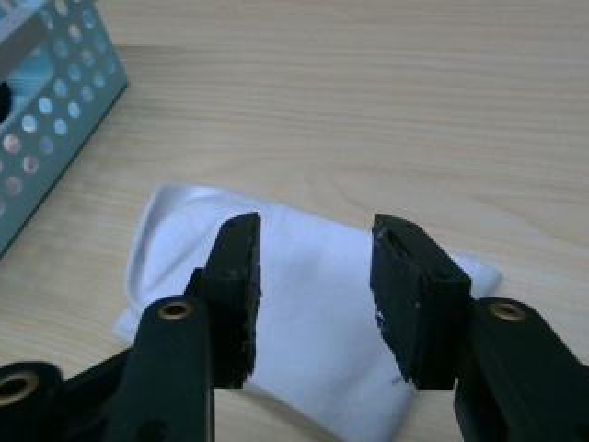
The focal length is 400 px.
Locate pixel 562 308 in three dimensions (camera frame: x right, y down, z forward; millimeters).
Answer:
(107, 35, 162)

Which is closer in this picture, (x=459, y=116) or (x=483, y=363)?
(x=483, y=363)

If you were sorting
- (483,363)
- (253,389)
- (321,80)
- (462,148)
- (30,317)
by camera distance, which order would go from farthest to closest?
1. (321,80)
2. (462,148)
3. (30,317)
4. (253,389)
5. (483,363)

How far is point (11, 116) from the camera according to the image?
0.197 m

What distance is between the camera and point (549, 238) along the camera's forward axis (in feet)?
0.592

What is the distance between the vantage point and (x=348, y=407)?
14.8 centimetres

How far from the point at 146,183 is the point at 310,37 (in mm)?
163

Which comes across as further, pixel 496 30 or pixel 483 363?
pixel 496 30

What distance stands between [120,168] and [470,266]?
0.195m

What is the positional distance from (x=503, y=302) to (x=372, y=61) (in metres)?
0.231

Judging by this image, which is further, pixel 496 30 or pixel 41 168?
pixel 496 30

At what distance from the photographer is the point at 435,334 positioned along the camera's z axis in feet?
0.244

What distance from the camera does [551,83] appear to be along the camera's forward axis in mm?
238

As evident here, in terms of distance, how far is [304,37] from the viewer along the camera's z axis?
294mm

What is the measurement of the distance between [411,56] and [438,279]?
0.769ft

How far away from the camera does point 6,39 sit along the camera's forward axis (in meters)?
0.172

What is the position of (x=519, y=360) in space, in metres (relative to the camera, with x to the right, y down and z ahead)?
(0.032, 0.020, 0.058)

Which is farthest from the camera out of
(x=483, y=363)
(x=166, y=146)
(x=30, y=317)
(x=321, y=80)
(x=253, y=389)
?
(x=321, y=80)

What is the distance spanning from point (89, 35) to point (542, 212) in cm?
26.5

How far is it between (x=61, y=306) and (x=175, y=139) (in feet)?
0.377

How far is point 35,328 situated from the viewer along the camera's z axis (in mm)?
179

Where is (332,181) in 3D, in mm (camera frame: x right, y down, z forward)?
(20, -21, 212)

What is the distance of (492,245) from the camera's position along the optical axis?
0.594 ft
